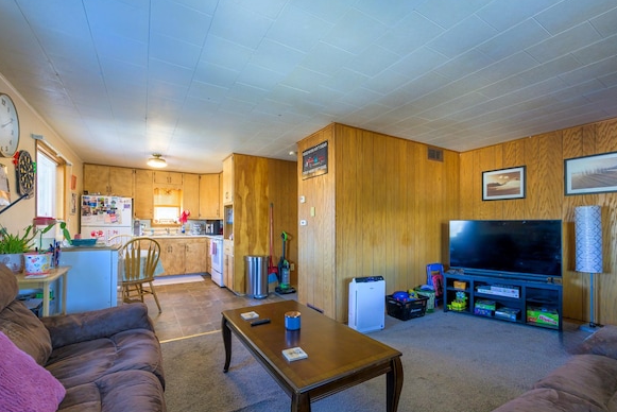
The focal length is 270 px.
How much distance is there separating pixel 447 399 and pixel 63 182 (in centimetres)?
555

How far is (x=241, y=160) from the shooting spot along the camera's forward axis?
485cm

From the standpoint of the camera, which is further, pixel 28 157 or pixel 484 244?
pixel 484 244

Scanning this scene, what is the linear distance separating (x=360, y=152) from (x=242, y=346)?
264 cm

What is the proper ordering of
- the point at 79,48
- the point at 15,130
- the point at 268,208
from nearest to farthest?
the point at 79,48 → the point at 15,130 → the point at 268,208

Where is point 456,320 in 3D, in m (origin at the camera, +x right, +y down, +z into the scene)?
(1.87, 1.46, 3.50)

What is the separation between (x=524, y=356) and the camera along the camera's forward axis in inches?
99.9

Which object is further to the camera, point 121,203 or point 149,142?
point 121,203

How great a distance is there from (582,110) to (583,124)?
0.55 meters

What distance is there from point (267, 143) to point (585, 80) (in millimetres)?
3517

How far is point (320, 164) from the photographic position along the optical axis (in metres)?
3.60

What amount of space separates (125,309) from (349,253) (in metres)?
2.37

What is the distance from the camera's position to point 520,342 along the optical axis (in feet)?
9.33

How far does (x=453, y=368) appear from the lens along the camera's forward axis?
2.29m

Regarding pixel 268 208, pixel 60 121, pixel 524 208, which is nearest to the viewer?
pixel 60 121

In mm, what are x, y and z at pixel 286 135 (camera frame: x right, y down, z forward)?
(-320, -981, 3830)

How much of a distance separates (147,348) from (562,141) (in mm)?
5011

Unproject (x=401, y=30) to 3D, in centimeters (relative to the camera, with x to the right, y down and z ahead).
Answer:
(59, -113, 180)

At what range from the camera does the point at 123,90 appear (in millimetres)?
2505

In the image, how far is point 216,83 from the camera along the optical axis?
2.41 metres

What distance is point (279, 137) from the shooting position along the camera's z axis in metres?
3.92

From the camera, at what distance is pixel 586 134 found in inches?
136

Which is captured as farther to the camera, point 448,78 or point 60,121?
point 60,121
